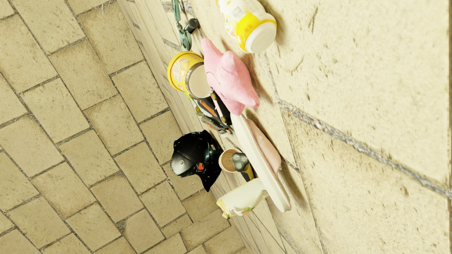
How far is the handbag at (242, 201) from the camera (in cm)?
97.0
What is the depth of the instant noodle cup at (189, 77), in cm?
89.7
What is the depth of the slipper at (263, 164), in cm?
77.2
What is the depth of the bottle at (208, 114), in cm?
103.4
